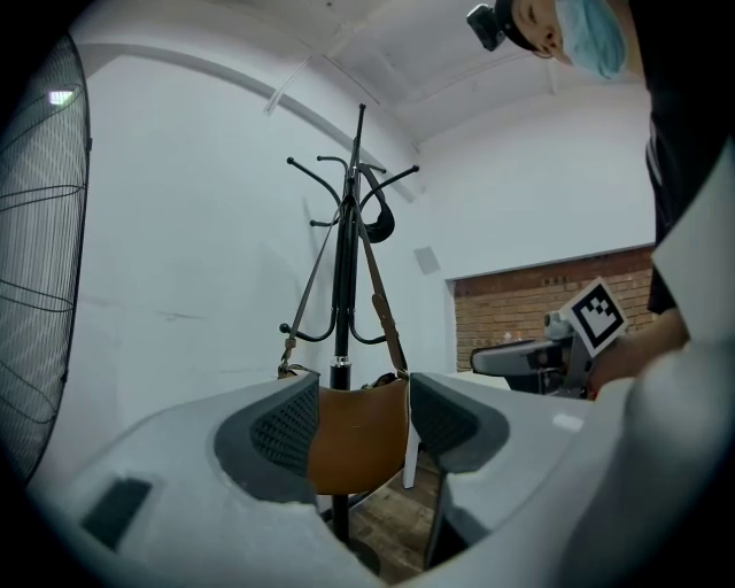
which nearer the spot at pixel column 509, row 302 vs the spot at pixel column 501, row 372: the spot at pixel column 501, row 372
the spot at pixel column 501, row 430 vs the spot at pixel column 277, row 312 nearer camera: the spot at pixel column 501, row 430
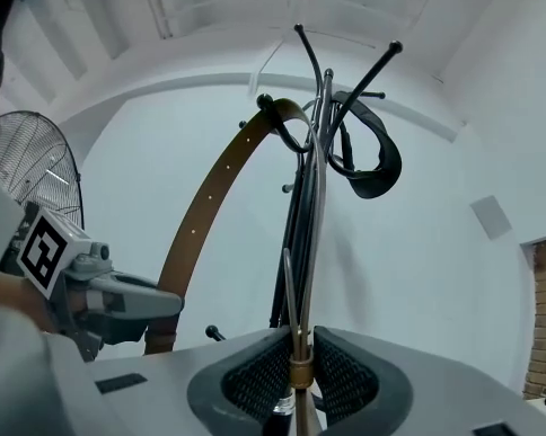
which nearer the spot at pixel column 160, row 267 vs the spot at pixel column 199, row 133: the spot at pixel column 160, row 267
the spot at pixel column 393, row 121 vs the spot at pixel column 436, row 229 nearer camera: the spot at pixel column 436, row 229
